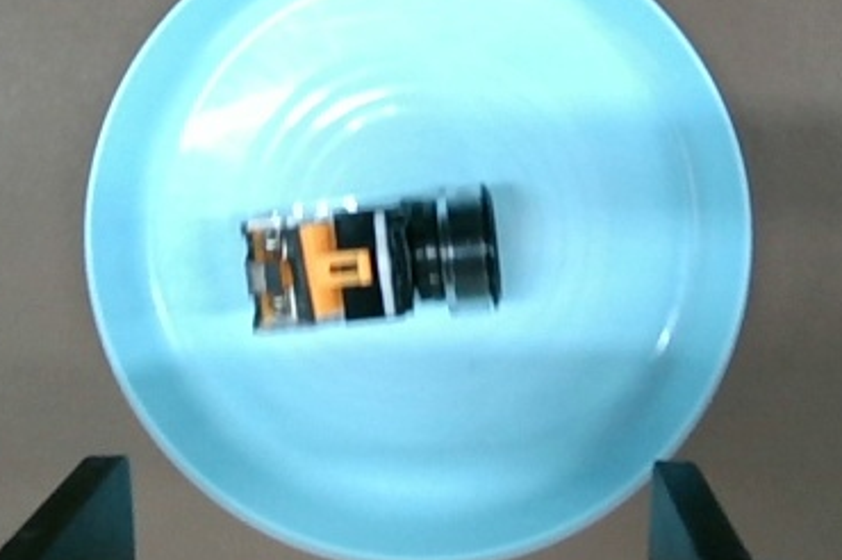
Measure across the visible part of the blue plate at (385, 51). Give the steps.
Physical span: about 18.5 cm
Opposite edges: (87, 235), (749, 235)
Span in pixels = 749 - 87 = 662 px
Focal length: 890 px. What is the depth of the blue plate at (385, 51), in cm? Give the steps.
Depth = focal length * physical span / span in pixels = 890 * 18.5 / 662 = 24.9 cm
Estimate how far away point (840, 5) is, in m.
0.256
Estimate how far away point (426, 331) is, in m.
0.260
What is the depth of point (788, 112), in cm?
25.8
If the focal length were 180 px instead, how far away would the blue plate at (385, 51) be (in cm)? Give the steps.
Depth = focal length * physical span / span in pixels = 180 * 18.5 / 662 = 5.0 cm
